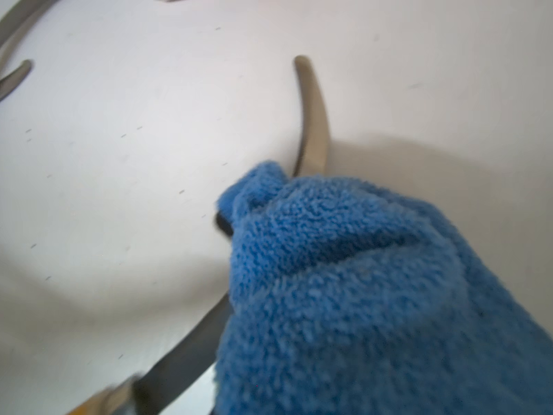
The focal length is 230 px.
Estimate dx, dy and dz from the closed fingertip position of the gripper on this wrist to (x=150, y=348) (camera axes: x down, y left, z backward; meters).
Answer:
(0.027, 0.072, -0.038)

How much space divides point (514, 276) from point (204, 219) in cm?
15.4

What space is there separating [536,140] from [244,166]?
0.14 m

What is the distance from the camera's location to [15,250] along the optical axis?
161 millimetres

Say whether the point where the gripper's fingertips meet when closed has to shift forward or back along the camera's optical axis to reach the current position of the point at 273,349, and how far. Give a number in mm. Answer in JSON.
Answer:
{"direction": "back", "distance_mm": 48}

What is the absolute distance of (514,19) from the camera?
0.12 meters

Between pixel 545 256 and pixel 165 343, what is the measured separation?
193 millimetres

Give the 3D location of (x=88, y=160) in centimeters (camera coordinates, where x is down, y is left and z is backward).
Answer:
(-3.0, 12.9, -15.8)

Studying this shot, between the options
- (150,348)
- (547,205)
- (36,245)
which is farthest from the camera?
(36,245)

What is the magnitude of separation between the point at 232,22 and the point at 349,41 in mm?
76

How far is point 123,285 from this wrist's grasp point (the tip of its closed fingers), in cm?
10.4

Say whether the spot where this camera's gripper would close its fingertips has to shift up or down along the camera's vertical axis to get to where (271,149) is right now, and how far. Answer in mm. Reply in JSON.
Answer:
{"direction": "up", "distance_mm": 80}

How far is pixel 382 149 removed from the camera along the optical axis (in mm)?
122

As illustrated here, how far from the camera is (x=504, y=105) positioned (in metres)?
0.11

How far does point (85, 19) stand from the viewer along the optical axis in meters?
0.17

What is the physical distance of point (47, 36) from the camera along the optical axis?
0.582ft

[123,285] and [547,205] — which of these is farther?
[123,285]

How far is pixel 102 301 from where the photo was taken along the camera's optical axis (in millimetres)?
144

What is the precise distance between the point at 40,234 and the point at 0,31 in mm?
166

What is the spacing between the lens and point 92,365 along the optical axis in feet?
0.46

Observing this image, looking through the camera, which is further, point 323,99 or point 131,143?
point 131,143

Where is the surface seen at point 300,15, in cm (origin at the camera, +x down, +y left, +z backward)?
(-10.9, -1.5, -13.9)

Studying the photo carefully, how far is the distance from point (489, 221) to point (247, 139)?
12.8cm

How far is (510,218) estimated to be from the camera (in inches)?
4.29

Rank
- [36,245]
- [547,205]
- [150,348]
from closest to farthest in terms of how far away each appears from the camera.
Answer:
[547,205] → [150,348] → [36,245]

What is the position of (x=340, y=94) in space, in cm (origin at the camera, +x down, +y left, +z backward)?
(-5.9, -3.6, -13.0)
